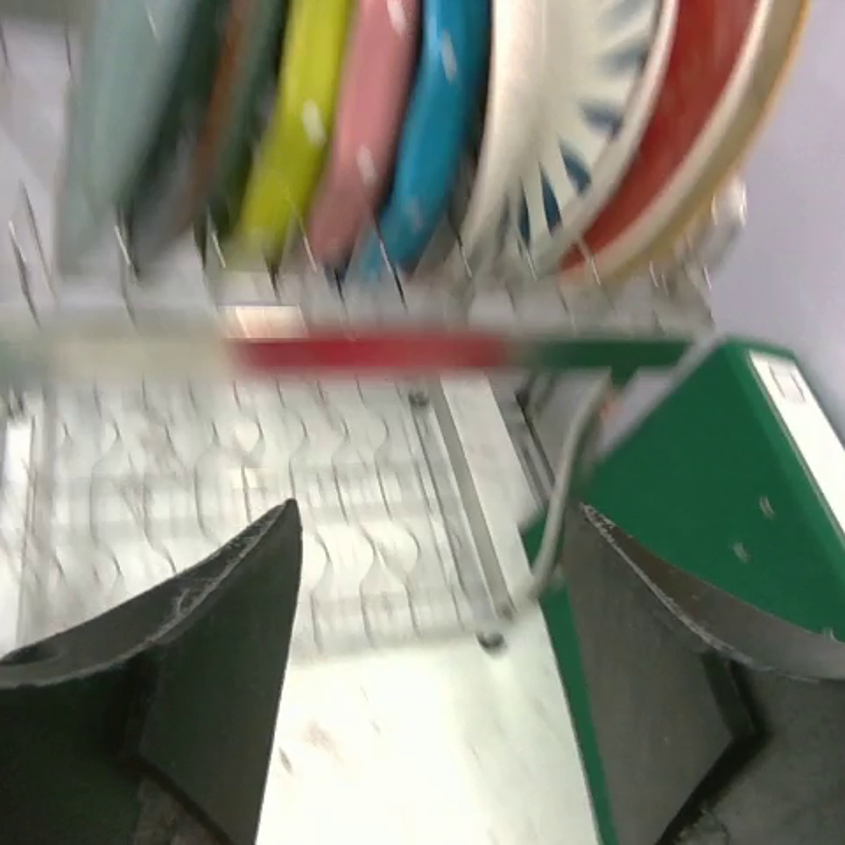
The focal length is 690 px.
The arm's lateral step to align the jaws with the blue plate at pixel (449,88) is 0.6 centimeters to the right.
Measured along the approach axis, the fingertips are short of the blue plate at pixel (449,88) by 15.0 centimeters.
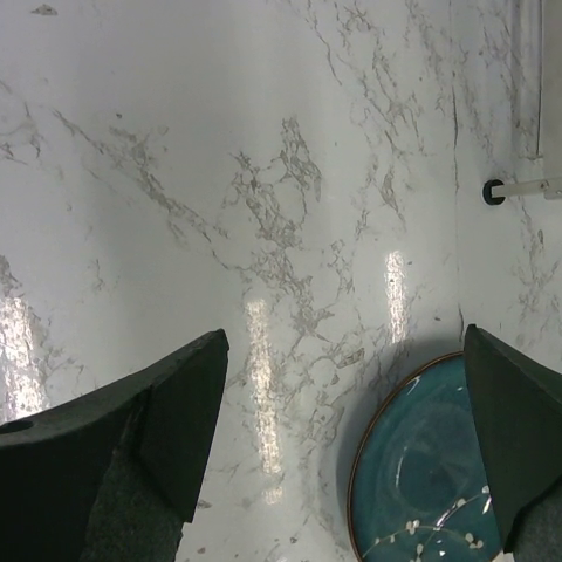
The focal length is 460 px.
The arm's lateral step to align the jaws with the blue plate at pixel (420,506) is 6.5 centimeters to the right.
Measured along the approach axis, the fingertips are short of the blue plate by 2.4 centimeters.
